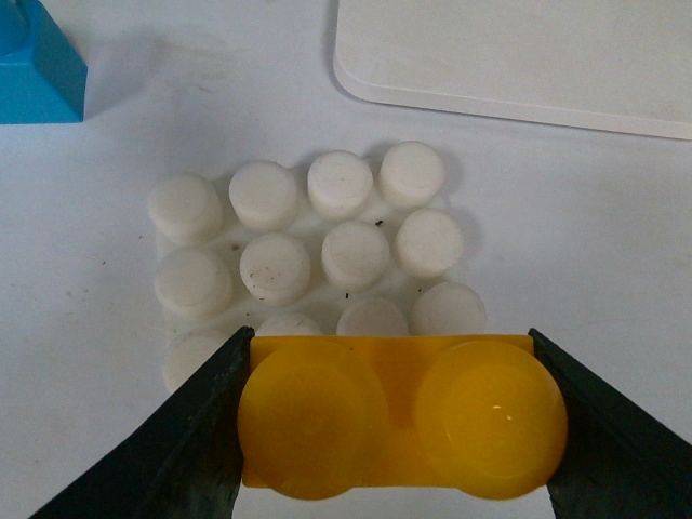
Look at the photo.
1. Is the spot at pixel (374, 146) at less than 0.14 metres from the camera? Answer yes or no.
no
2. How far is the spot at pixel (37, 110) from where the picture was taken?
Seen from the camera, the spot at pixel (37, 110) lies at a depth of 0.185 metres.
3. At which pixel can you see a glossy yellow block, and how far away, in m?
(314, 416), 0.069 metres
